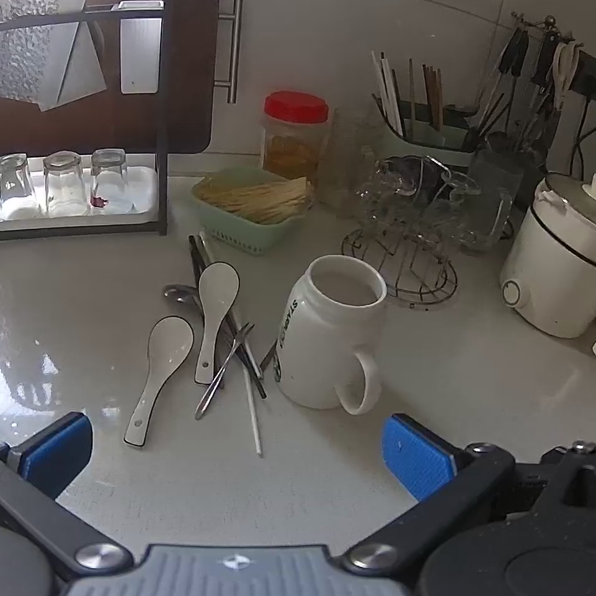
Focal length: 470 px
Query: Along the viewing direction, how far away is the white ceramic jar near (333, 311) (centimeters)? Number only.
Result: 36.5
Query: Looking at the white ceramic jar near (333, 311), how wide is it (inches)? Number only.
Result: 3.4
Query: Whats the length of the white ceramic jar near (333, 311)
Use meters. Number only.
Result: 0.142
